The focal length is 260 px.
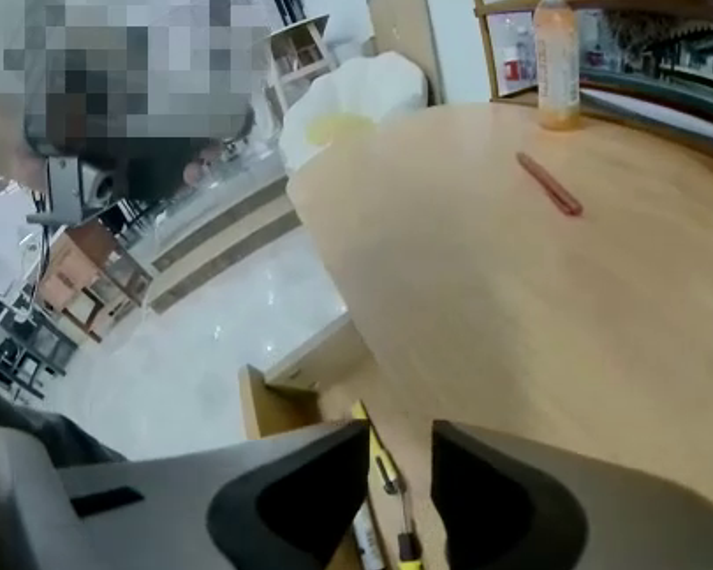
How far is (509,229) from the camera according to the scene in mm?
209

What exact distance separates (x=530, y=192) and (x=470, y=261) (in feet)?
0.391

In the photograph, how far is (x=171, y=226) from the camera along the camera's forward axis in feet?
6.208

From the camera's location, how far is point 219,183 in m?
2.035

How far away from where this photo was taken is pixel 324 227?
1.109ft

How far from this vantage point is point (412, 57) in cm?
111.2

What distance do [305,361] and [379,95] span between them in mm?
1466

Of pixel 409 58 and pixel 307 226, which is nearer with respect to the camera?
pixel 307 226

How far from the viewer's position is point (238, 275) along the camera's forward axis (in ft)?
4.519

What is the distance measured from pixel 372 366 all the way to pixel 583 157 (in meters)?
0.370

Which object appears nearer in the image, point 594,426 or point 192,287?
point 594,426

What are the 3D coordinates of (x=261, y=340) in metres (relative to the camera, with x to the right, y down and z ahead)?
(-0.366, 0.208, 1.003)

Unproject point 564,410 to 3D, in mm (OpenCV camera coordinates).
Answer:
(106, 66, 104)

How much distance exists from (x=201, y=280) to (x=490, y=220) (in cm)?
159.5

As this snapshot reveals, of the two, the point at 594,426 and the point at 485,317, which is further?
the point at 485,317

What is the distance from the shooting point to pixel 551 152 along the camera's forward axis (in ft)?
0.895

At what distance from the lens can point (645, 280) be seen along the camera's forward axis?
12.2cm

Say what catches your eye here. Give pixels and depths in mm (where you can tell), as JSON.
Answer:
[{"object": "black marker", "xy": [368, 537], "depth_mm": 179}, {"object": "drawer", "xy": [268, 398], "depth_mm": 263}, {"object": "orange drink bottle", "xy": [557, 60]}, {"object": "red pen", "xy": [550, 183], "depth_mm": 220}]
